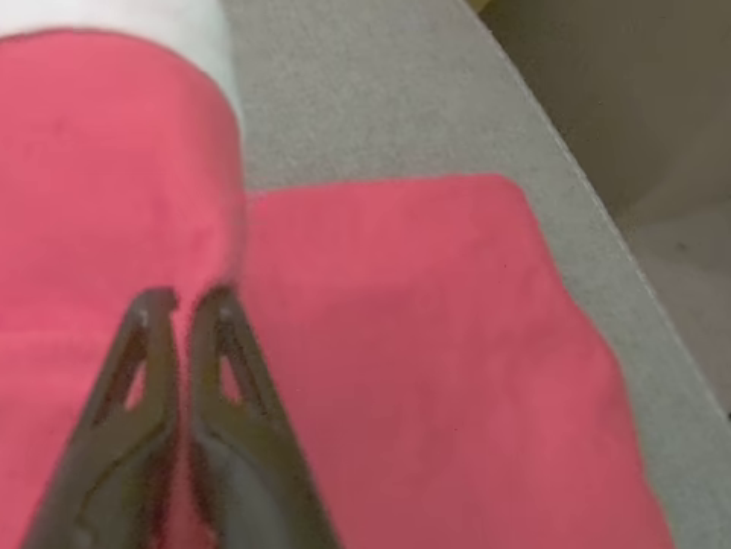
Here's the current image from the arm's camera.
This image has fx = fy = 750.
<question>Report the depth value at pixel [649, 122]. In metres, please.</question>
<answer>0.636 m</answer>
<question>depth from camera for pixel [617, 467]
In metres, please.</question>
<answer>0.224 m</answer>
<question>does pixel [278, 228] exceed 0.4 m in distance from the camera
Reply YES or NO.</question>
<answer>NO</answer>
